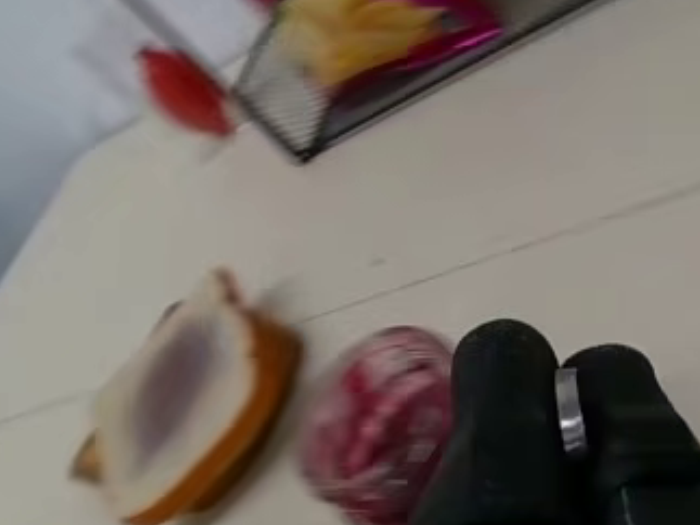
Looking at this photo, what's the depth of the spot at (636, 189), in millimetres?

Maybe 342mm.

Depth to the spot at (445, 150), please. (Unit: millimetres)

Depth: 472mm.

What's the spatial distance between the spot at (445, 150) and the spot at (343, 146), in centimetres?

They're about 10.9cm apart.

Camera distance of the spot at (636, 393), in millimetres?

Its depth is about 82mm.

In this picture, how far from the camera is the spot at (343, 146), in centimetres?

Around 56.5cm.

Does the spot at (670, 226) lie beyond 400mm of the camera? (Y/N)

N

